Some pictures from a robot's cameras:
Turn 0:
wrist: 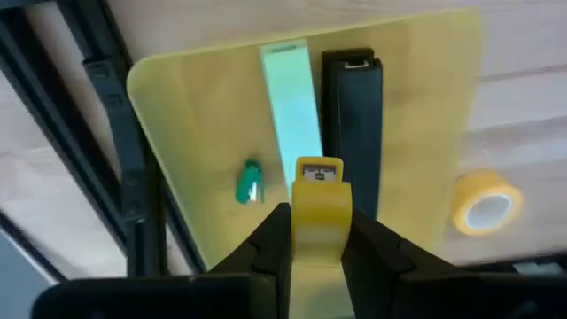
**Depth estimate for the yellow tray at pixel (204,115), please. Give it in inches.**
8.9 in

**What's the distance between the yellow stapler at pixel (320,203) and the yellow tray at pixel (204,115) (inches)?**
6.6 in

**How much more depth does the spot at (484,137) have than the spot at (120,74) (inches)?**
2.5 in

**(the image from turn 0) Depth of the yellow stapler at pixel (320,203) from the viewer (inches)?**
3.4 in

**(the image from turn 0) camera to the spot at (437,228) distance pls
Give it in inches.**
12.0 in

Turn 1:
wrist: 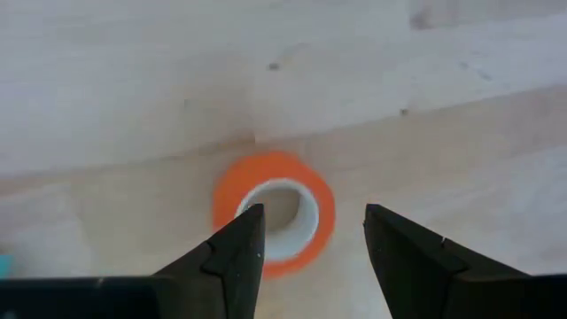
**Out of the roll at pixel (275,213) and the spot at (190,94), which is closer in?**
the spot at (190,94)

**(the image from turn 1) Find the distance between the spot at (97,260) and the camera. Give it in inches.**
5.6 in

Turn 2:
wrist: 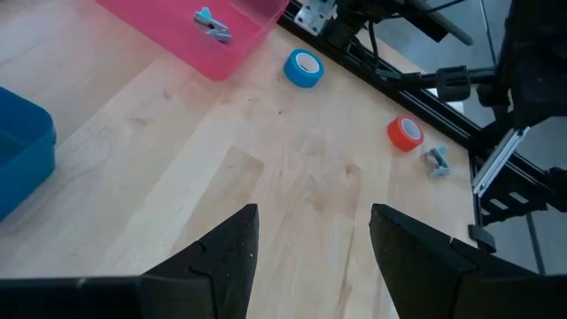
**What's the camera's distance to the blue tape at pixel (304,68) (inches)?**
17.6 in

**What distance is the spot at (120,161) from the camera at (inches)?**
11.4 in

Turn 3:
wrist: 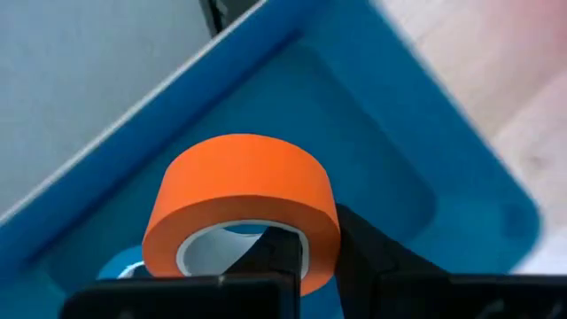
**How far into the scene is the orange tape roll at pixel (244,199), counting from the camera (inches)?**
2.8 in

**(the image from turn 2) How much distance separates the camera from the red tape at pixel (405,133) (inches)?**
19.0 in

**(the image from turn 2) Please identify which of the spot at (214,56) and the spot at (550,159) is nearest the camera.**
the spot at (214,56)

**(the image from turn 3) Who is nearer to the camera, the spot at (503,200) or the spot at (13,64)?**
the spot at (503,200)

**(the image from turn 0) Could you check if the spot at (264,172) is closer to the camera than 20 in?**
yes

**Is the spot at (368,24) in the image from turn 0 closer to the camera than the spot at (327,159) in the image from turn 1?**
no

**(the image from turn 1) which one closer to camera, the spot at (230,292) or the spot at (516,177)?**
the spot at (230,292)

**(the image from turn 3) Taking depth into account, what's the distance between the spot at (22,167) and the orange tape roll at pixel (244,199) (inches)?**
7.7 in

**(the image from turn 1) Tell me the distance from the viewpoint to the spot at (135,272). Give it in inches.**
5.9 in

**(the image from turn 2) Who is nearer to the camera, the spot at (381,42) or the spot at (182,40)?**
the spot at (182,40)

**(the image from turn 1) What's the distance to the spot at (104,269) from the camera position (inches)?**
5.7 in

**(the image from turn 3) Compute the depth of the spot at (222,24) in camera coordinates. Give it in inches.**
7.6 in

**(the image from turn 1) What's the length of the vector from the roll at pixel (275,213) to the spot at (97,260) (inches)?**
3.7 in

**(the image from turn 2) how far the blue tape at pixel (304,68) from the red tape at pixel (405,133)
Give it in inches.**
7.9 in

